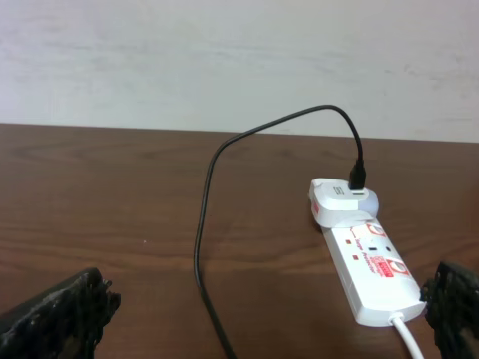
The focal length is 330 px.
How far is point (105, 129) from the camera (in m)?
0.588
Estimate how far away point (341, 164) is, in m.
0.527
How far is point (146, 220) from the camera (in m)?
0.372
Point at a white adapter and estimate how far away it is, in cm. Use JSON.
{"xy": [380, 285], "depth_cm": 28.5}
